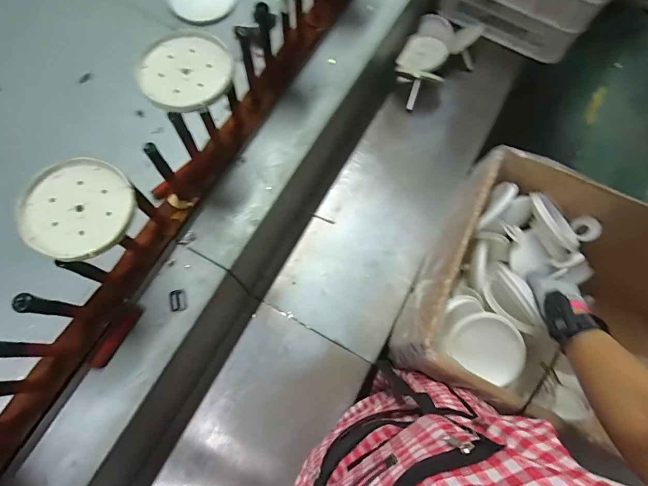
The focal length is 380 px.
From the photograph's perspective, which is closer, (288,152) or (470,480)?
(470,480)

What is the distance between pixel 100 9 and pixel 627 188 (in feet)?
6.19

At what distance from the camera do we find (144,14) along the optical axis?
689mm

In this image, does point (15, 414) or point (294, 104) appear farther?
point (294, 104)

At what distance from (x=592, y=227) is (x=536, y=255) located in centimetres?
11.6

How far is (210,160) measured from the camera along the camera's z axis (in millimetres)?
587

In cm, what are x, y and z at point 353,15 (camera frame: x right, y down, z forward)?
(5.5, -42.8, 70.7)

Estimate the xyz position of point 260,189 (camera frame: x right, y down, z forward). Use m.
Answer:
(-0.104, -0.087, 0.612)

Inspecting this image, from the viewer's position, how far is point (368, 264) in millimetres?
761

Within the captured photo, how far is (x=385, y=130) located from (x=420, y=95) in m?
0.11

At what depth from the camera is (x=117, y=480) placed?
57.9cm

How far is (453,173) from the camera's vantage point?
33.25 inches

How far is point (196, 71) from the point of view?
45.2 centimetres

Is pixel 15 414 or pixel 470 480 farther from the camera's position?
pixel 15 414

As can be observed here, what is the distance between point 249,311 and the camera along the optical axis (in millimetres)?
728

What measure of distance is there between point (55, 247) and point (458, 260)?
534mm

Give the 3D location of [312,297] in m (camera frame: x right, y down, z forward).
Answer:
(-0.022, 0.108, 0.743)

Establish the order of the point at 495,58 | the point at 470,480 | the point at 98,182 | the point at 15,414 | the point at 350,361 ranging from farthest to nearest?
the point at 495,58 > the point at 350,361 > the point at 15,414 > the point at 98,182 > the point at 470,480

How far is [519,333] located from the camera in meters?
0.63

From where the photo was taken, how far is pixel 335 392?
702 mm

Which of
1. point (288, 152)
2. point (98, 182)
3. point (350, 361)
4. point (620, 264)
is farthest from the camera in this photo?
point (620, 264)

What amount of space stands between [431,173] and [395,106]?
0.586 ft

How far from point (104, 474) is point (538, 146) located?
71.14 inches
